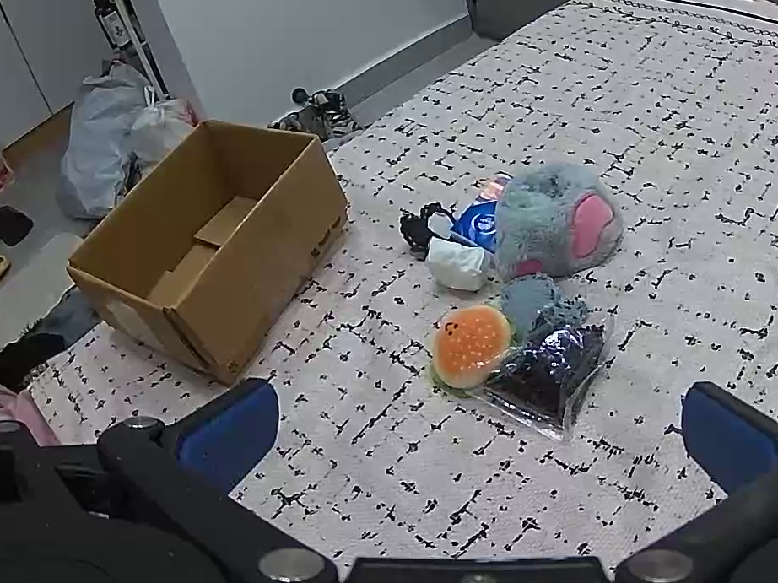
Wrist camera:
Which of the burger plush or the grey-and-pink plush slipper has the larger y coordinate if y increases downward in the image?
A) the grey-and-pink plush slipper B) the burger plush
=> B) the burger plush
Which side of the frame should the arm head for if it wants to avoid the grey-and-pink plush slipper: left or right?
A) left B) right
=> A) left
